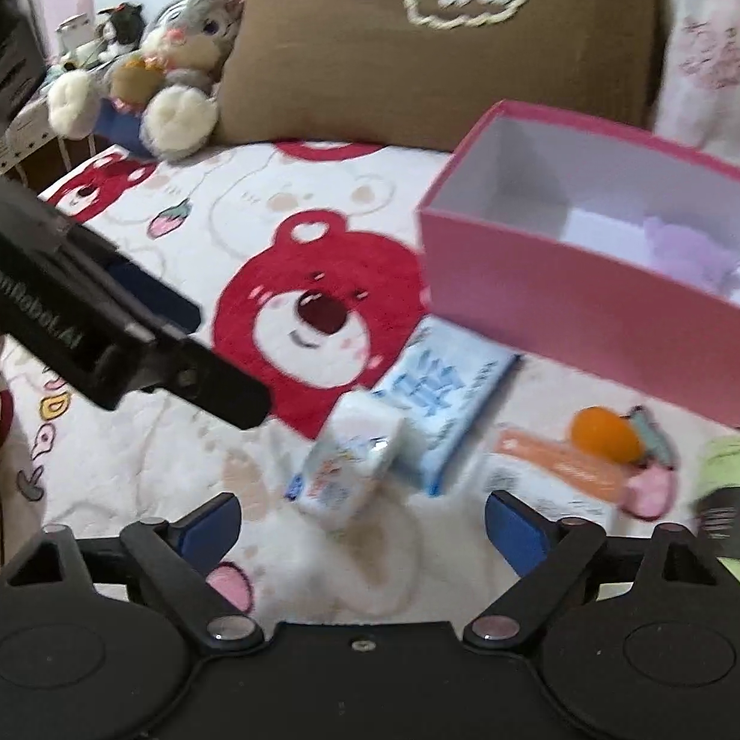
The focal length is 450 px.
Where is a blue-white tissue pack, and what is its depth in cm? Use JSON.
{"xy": [446, 373], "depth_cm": 30.3}
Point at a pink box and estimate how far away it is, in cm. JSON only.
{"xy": [532, 237], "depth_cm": 22.9}
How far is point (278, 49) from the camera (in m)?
0.47
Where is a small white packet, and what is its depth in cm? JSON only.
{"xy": [359, 441], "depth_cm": 26.1}
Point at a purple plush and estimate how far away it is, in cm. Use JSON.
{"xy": [689, 256], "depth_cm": 30.0}
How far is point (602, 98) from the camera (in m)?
0.32
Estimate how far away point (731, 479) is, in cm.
18.0
